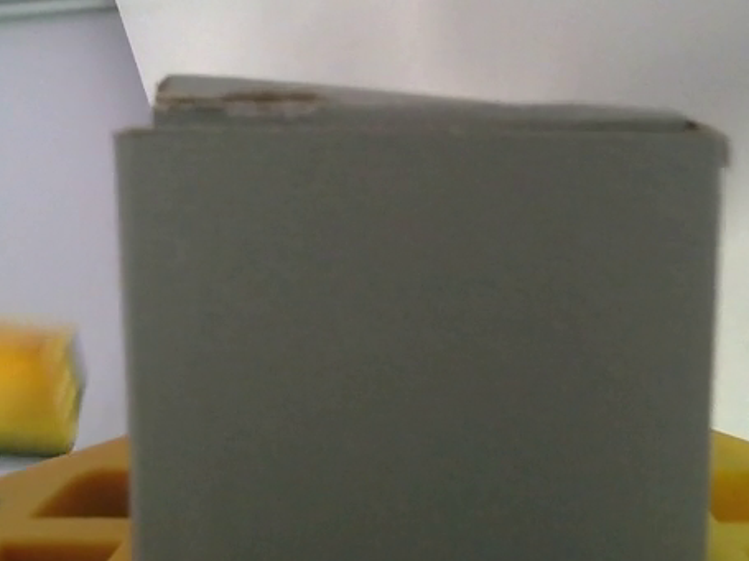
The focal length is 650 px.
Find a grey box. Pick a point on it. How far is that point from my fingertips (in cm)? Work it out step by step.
Where the fingertips would meet: at (432, 438), depth ≈ 9.4 cm
Grey box: at (418, 344), depth ≈ 4.9 cm
Ahead = object depth - fingertip depth = 4.9 - 9.4 = -4.5 cm
Right of the fingertips ≈ -0.1 cm
Down from the fingertips ≈ -2.4 cm
Straight-line distance = √(ahead² + right² + down²) = √((-4.5)² + (-0.1)² + (-2.4)²) = 5.1 cm
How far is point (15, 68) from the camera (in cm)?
68.3
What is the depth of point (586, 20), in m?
0.197
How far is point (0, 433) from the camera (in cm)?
22.7
